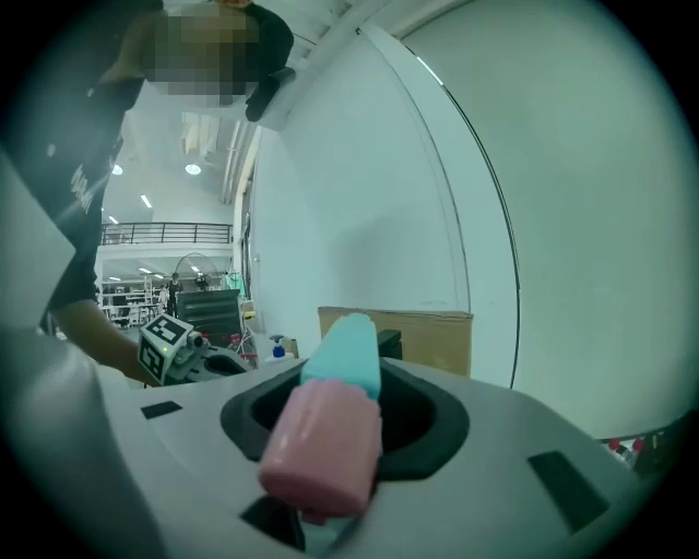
What is the depth value of the spot at pixel (301,329)? Use centimetres. Just the number.
95.1
What is the depth value of the spot at pixel (247,312)? Use centimetres. Just the number.
199.4
What is the depth value of the spot at pixel (388,234)? Use centimetres. Just the number.
48.0
What is the depth value of the spot at pixel (417,246)? Use centimetres. Just the number.
41.2
What is the depth value of the spot at pixel (340,218)? Use centimetres. Just the number.
64.2
What is the depth value of the spot at pixel (351,311)? Use centimetres. Just the number.
60.2
Please report the distance between the lens and the spot at pixel (281,357). Use centimetres. Just the number.
39.6
